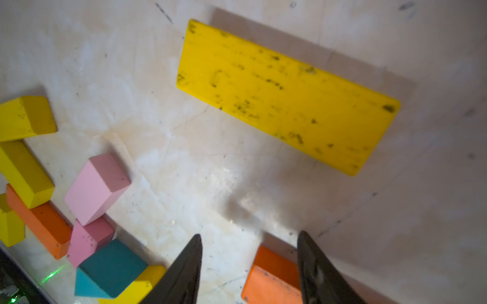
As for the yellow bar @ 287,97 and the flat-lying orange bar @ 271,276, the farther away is the flat-lying orange bar.
